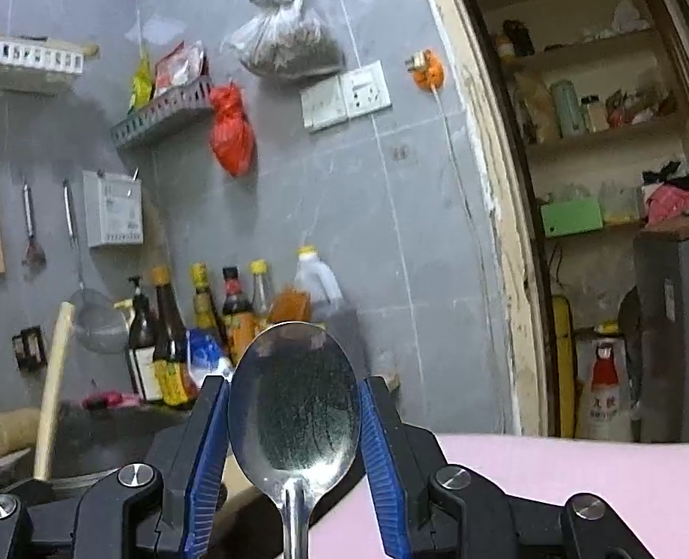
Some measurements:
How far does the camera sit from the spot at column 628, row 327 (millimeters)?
approximately 1449 mm

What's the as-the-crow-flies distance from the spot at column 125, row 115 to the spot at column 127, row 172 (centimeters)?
approximately 15.1 cm

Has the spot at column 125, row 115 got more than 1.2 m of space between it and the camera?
no

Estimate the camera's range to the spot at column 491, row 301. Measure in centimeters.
approximately 73.1 cm

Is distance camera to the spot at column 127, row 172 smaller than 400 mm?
no

